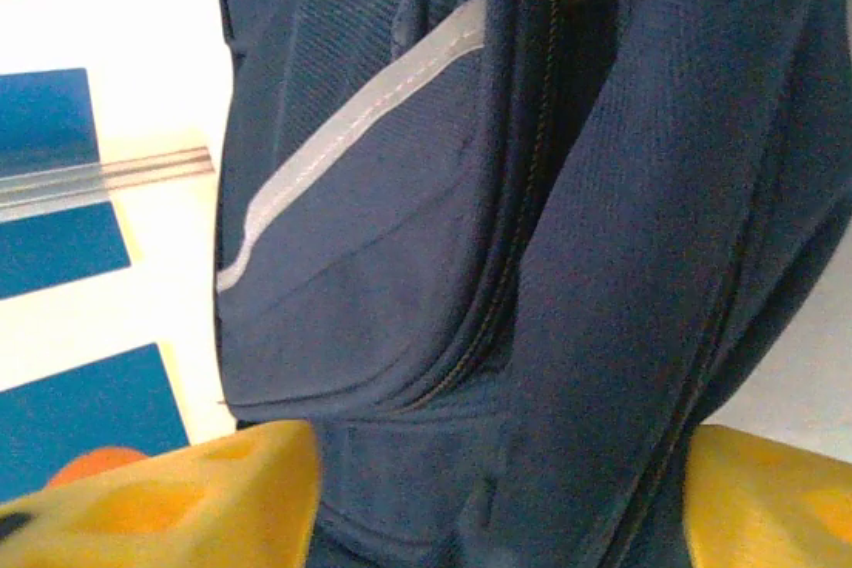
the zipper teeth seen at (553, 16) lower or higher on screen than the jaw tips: higher
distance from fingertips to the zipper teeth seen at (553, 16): 73 millimetres
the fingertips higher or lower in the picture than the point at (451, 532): higher
